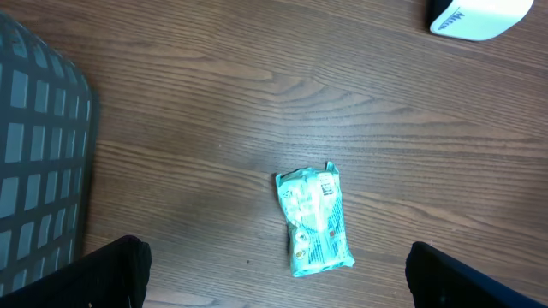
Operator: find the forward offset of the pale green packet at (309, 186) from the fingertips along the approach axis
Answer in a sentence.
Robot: In the pointing direction, the distance still to close between the jaws and the pale green packet at (309, 186) is 20.1 cm.
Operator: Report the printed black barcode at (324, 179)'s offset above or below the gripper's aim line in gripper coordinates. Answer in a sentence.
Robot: The TCP, moving up or down in the gripper's frame to center on the printed black barcode at (324, 179), needs to go 9.6 cm down.
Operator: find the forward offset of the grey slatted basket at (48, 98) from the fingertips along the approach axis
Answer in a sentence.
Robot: The gripper's remaining advance to be level with the grey slatted basket at (48, 98) is 13.9 cm.
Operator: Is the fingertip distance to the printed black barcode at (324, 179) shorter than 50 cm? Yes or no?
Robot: Yes.
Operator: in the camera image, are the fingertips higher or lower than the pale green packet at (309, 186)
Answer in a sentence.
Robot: The fingertips are lower in the camera image.
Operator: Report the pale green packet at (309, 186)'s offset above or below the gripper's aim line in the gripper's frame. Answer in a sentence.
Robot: The TCP, moving up or down in the gripper frame to center on the pale green packet at (309, 186), needs to go 10.3 cm down.
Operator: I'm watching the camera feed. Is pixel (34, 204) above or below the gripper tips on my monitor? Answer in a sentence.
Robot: In the image, pixel (34, 204) is above the gripper tips.
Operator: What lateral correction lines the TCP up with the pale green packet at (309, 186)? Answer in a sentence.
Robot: The TCP must translate sideways to align with the pale green packet at (309, 186), by 4.0 cm to the right.
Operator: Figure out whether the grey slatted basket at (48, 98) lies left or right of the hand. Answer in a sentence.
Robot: Aligning the TCP with the grey slatted basket at (48, 98) requires a shift to the left.
